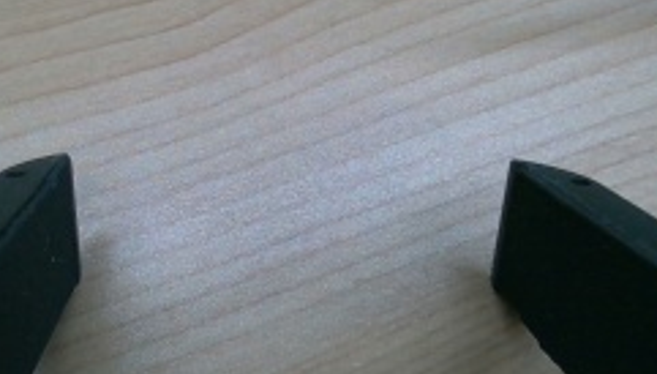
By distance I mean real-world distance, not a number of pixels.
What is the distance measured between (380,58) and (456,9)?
25mm

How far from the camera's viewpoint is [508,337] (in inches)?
4.52

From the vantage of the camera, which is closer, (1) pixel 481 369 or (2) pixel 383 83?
(1) pixel 481 369

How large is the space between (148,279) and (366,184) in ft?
0.155

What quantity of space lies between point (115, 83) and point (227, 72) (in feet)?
0.081

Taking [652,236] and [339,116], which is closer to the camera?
[652,236]

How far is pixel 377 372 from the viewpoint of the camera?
0.108 meters

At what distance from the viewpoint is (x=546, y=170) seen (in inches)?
3.56

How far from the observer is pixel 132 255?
10.9 centimetres

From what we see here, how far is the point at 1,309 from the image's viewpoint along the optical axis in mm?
63

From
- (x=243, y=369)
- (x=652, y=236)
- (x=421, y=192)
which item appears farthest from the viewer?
(x=421, y=192)

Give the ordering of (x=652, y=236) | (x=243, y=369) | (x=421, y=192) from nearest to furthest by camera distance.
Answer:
(x=652, y=236) < (x=243, y=369) < (x=421, y=192)

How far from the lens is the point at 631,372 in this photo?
0.233ft

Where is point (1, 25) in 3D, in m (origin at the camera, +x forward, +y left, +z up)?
(0.125, 0.075, 0.037)

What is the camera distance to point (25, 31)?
0.411ft

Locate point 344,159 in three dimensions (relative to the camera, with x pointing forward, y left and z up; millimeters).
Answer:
(124, -3, 6)

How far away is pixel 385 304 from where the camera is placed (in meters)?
0.113

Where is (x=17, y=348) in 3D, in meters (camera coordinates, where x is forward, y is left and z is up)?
(0.068, 0.038, -0.020)

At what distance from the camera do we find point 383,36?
0.139m

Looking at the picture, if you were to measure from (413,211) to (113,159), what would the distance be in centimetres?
6.1

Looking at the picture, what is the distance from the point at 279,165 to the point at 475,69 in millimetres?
51

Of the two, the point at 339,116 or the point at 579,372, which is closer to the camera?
the point at 579,372
